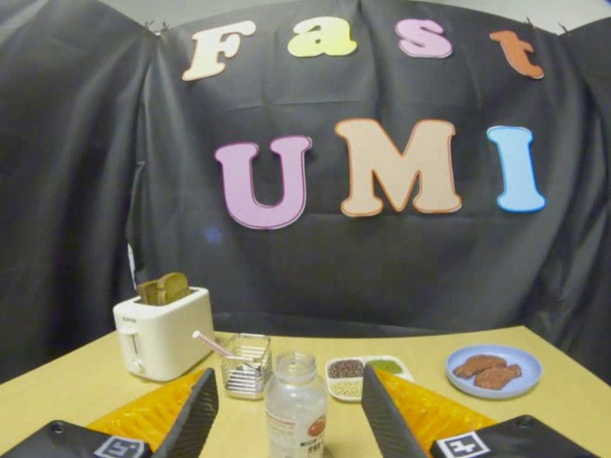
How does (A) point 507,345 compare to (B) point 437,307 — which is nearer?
(A) point 507,345

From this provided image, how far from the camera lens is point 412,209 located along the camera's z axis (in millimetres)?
771

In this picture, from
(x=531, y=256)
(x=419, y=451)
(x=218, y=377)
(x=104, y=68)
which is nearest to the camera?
(x=419, y=451)

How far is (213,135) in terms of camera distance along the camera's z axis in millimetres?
910

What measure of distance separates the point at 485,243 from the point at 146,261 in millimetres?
1066

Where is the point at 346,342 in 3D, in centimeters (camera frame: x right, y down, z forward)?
(9.1, 28.2, 61.7)

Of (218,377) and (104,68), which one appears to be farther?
(104,68)

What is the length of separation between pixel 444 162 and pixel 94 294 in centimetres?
114.5

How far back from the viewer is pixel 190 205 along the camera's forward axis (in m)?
0.924

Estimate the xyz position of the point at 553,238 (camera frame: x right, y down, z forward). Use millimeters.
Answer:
(703, 11, 651)

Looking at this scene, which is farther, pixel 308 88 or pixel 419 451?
pixel 308 88

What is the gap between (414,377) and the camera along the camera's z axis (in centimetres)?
44.7

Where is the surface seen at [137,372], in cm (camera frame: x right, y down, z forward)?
(-31.0, 29.5, 43.7)

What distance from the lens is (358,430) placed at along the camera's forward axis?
31.6cm

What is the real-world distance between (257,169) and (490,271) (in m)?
0.740

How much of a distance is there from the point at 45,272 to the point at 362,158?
975 mm

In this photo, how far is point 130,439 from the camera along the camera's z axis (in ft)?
0.185

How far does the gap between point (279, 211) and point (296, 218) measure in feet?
0.175

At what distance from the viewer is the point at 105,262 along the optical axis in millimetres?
833

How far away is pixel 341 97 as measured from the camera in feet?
2.715

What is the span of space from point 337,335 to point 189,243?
1.837 ft

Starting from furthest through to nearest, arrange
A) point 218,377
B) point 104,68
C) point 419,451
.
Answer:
point 104,68, point 218,377, point 419,451

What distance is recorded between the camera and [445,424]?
7.6cm
